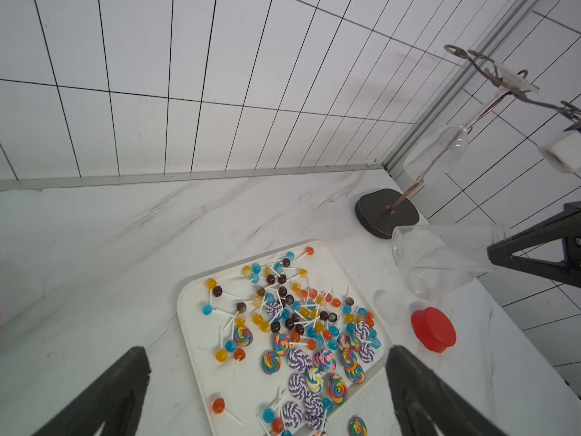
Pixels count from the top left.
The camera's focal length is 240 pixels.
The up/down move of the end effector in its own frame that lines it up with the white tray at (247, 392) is 0.22 m down.
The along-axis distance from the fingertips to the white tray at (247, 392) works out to 0.11 m.
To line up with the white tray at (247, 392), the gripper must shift left.
